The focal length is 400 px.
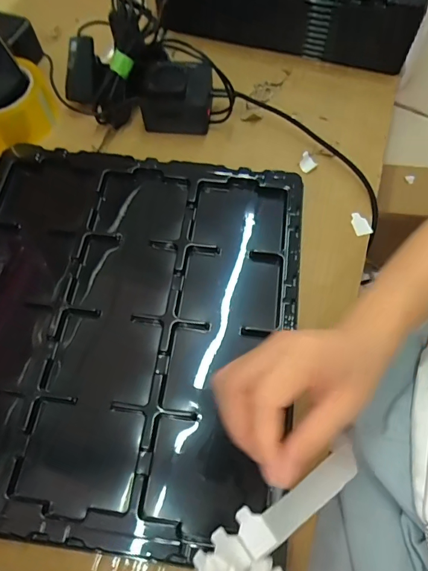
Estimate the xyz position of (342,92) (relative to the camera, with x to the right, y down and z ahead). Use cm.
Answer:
(16.0, -24.0, 50.2)

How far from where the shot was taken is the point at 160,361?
1.208 feet

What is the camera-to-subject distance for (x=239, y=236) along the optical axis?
16.83 inches

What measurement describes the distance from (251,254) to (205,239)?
0.051 m

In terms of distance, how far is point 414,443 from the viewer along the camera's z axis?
386mm

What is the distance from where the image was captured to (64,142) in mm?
500

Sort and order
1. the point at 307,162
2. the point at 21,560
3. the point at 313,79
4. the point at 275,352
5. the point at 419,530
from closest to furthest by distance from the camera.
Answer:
the point at 275,352 → the point at 21,560 → the point at 419,530 → the point at 307,162 → the point at 313,79

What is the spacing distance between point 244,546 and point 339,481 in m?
0.079

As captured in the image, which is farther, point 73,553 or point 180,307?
point 180,307

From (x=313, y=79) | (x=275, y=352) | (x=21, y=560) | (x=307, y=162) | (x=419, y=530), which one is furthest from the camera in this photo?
(x=313, y=79)

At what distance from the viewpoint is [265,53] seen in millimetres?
562

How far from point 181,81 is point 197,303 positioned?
26.1 cm

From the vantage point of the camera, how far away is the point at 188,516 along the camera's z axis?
36.3 centimetres

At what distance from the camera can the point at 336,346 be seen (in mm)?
253

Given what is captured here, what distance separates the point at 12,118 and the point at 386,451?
55.6cm

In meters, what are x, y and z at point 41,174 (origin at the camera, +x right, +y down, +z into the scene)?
(-0.204, -0.131, 0.479)

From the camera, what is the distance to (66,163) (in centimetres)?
46.7

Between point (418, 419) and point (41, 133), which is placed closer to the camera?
point (418, 419)

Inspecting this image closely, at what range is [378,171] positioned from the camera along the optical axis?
454 mm

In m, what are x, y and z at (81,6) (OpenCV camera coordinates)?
(-0.210, -0.440, 0.638)

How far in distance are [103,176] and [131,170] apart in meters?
0.032

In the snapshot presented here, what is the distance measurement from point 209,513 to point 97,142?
0.427 m
